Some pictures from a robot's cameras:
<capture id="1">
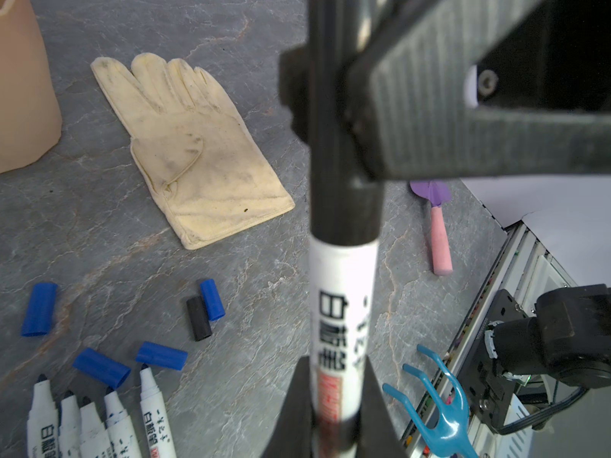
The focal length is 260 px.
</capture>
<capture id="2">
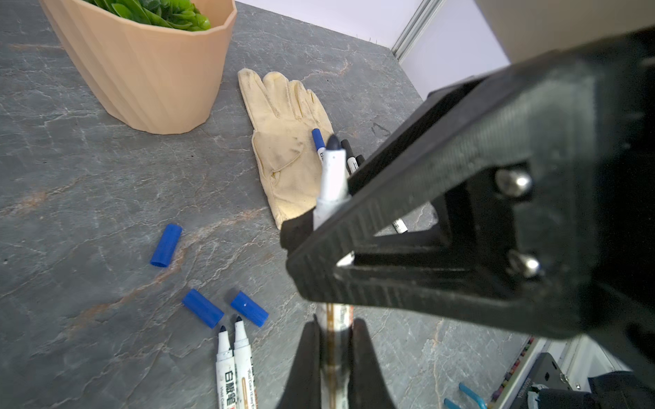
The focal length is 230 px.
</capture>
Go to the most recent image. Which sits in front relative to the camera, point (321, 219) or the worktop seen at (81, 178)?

Point (321, 219)

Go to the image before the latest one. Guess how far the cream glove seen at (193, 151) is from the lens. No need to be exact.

Approx. 305 millimetres

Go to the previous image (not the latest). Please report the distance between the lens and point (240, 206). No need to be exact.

Approx. 301 millimetres

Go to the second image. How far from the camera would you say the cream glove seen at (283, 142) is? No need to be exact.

Approx. 320 millimetres

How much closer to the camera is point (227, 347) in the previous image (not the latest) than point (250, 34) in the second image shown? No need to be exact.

170 millimetres

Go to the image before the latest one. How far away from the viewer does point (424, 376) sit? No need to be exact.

Approx. 268 millimetres

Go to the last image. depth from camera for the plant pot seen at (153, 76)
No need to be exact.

Approx. 191 millimetres

